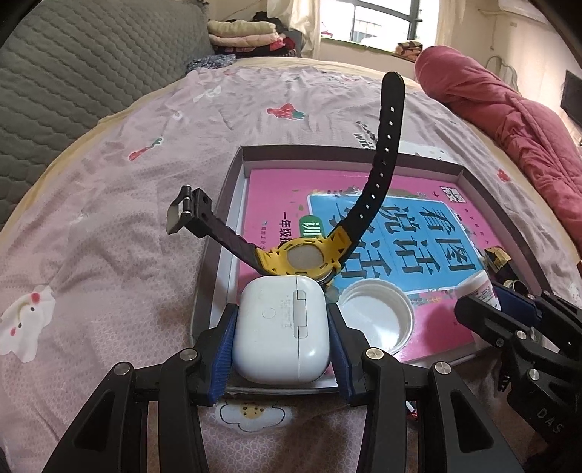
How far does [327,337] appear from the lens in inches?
3.69

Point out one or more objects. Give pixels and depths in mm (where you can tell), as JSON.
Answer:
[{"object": "shallow brown box lid", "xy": [228, 202], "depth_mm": 185}, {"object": "white jar cap", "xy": [376, 317], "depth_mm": 125}, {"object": "red quilt", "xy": [514, 123]}, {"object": "white earbud case", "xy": [282, 327], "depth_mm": 94}, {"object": "pink bedsheet", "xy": [111, 217], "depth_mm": 172}]

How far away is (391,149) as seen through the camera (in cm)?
10.6

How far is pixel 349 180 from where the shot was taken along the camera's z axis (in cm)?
24.5

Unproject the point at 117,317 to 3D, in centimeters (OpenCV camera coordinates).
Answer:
(-12.3, 5.6, 12.4)

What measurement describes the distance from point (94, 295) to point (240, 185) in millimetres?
171

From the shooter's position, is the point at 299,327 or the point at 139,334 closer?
the point at 299,327

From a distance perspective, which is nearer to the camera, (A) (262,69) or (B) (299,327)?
(B) (299,327)

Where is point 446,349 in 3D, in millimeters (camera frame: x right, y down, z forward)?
(107, 74, 119)

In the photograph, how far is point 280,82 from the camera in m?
0.54

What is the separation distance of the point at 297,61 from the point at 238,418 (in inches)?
60.43

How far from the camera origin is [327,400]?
0.318 feet

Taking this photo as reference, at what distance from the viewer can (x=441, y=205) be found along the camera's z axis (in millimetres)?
230

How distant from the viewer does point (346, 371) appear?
0.230 ft

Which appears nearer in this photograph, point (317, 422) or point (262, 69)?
point (317, 422)

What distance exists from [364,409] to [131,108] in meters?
0.78

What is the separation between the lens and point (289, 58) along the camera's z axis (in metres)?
1.23

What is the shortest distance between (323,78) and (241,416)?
838mm
